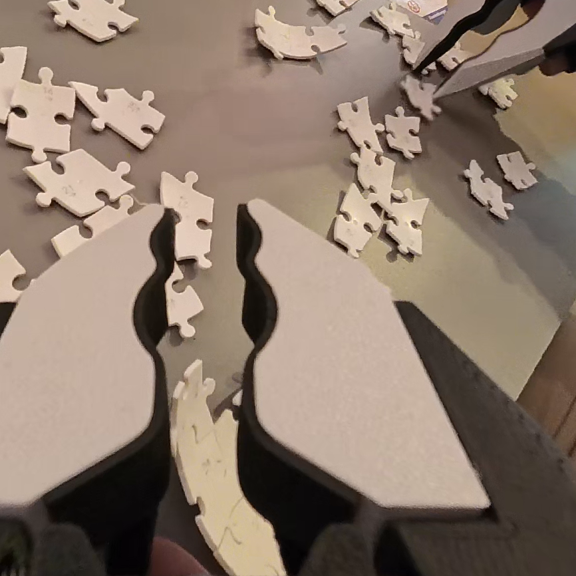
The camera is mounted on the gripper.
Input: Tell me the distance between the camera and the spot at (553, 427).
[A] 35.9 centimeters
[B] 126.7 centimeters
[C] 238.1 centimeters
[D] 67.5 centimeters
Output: A
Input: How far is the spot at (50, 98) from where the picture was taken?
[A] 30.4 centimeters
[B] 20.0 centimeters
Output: B
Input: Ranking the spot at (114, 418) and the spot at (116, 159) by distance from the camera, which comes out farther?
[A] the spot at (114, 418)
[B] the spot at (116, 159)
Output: B
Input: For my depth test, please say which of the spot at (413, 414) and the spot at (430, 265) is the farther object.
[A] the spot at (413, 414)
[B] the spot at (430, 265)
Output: B
